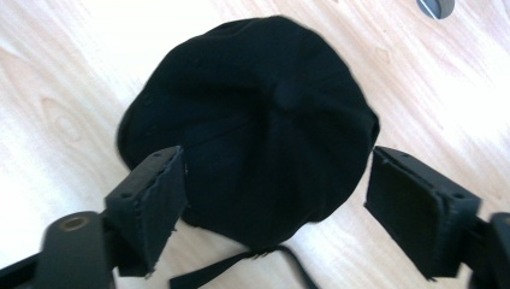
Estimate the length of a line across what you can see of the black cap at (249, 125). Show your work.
Physical span ≈ 14.7 cm
Opposite edges: (171, 50), (336, 209)
Span in the image = √((336 − 171)² + (209 − 50)²) = 229 px
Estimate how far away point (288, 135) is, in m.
0.148
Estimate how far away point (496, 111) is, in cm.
29.1
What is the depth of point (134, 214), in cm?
6.3
